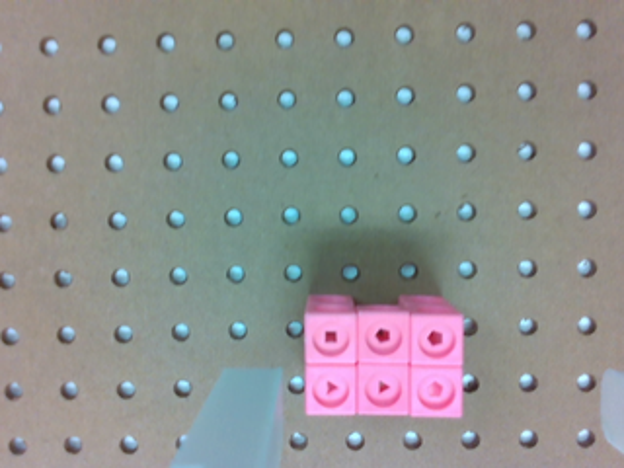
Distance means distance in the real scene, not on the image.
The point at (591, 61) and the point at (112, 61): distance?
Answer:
202 millimeters
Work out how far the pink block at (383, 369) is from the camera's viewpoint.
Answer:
221 millimeters
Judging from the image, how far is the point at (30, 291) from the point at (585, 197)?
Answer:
243 millimeters
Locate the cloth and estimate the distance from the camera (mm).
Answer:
not visible
